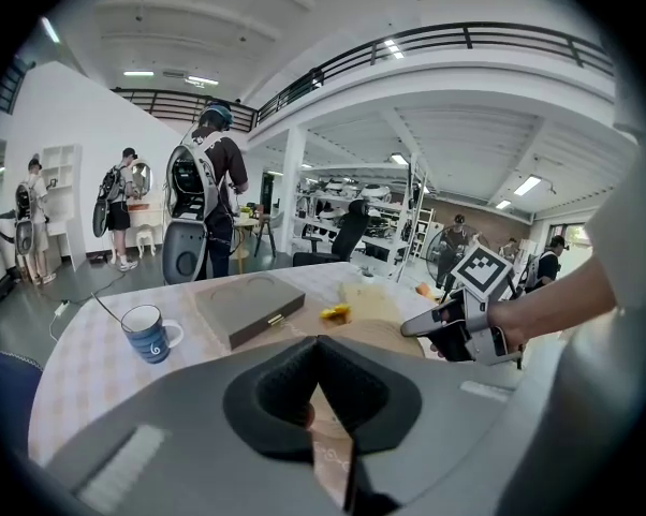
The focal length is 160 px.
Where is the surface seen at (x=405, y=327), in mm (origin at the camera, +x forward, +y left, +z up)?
(247, -139, -118)

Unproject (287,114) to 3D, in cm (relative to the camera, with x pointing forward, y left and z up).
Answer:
(233.1, 63.8, 263.4)

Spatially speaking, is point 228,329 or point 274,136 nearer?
point 228,329

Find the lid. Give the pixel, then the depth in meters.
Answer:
(388, 336), 0.263 meters

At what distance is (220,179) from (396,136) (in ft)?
10.503

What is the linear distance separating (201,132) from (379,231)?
196.6 cm

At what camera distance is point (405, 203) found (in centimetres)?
146.1

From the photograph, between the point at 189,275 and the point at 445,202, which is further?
the point at 445,202

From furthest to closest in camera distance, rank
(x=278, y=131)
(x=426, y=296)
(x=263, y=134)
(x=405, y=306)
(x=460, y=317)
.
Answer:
1. (x=263, y=134)
2. (x=278, y=131)
3. (x=426, y=296)
4. (x=405, y=306)
5. (x=460, y=317)

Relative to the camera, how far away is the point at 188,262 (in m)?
0.887

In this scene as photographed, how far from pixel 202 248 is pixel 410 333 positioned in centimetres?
107.9

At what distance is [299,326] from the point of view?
0.387 m

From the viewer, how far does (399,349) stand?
0.239m

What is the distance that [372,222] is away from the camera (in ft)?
6.477

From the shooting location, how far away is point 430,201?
16.924 feet

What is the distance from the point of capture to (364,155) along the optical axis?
3909 mm

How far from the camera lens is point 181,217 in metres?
0.812

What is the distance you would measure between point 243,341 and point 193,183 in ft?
3.184
